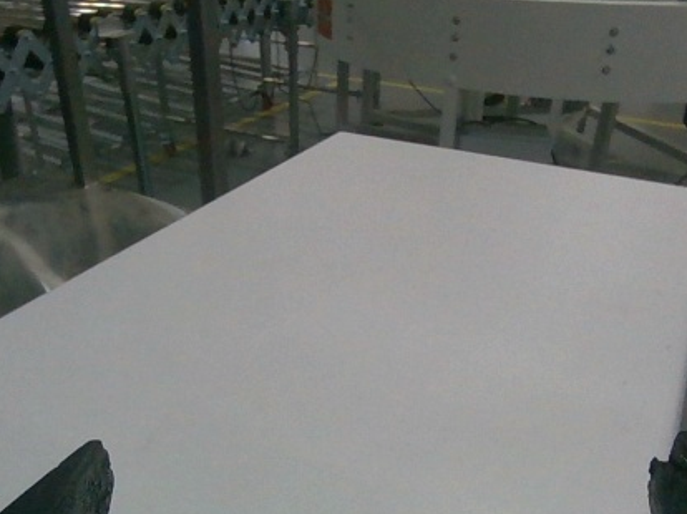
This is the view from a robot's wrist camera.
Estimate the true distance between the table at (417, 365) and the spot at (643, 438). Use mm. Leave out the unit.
154
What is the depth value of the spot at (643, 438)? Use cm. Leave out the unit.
41.8
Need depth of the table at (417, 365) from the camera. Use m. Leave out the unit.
0.483
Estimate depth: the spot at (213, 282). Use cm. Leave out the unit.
59.1
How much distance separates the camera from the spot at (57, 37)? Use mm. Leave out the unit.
1373
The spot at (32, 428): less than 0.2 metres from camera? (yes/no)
No
